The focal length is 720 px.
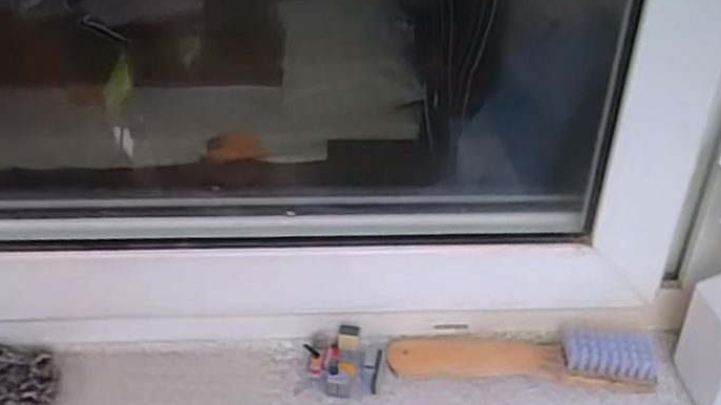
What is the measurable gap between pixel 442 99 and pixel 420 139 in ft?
0.366

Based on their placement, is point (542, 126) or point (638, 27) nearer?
point (638, 27)

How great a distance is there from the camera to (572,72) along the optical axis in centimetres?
104.2

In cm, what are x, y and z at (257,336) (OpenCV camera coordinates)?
(-8.1, 10.6, 57.0)

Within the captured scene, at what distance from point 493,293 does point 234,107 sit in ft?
4.512

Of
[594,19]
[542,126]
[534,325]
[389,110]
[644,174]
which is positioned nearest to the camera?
[644,174]

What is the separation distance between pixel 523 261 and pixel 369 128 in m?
1.256

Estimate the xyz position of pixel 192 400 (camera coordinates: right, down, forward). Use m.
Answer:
(-0.124, 0.147, 0.537)

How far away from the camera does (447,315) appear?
569 mm

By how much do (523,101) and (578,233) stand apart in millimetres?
602

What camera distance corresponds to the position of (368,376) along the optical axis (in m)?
0.546

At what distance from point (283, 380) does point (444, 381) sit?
0.407ft

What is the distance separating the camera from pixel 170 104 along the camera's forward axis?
1850mm

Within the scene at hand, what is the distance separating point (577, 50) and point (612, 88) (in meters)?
0.553

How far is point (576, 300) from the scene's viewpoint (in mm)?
557

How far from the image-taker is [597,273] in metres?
0.545

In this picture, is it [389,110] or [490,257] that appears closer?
[490,257]

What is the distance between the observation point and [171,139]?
5.560ft

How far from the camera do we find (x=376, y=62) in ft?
5.815

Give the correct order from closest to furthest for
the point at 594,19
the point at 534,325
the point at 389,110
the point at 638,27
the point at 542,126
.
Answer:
the point at 638,27 < the point at 534,325 < the point at 594,19 < the point at 542,126 < the point at 389,110

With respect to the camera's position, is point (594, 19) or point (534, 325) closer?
point (534, 325)

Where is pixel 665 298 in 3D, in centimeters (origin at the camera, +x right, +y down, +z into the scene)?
(24.8, 7.8, 58.0)

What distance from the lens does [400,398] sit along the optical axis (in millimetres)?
547
